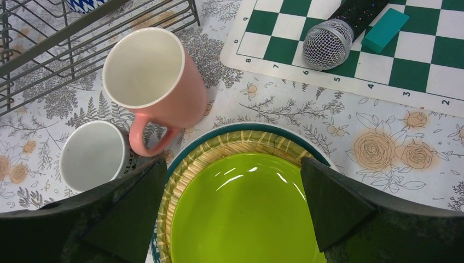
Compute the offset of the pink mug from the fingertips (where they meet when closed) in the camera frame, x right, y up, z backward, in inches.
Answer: (-3.6, 3.0, -4.8)
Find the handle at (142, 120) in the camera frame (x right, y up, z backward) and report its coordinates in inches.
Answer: (-3.3, 0.5, -8.4)
